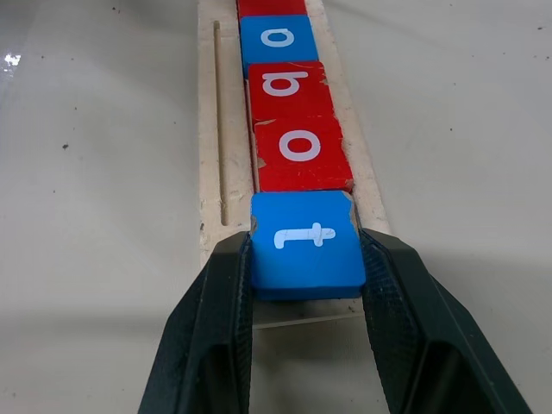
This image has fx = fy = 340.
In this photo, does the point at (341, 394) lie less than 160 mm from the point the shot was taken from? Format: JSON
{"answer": true}
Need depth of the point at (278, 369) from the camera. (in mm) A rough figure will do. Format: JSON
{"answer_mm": 94}
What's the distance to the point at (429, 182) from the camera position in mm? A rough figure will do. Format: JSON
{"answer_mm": 125}
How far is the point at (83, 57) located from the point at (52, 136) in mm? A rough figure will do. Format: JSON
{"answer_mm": 48}
